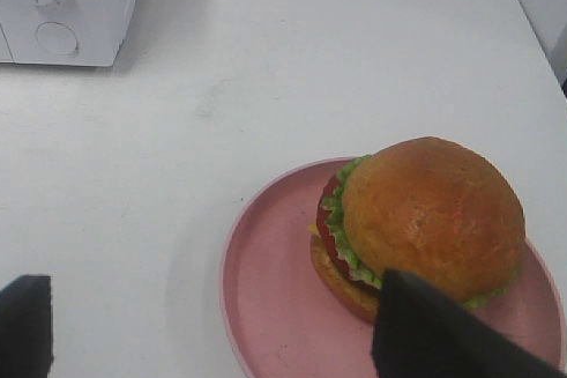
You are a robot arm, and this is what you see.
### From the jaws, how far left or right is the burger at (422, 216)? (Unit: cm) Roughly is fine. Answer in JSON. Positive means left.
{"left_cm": -12}

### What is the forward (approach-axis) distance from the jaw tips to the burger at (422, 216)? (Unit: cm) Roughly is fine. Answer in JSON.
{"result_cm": 18}

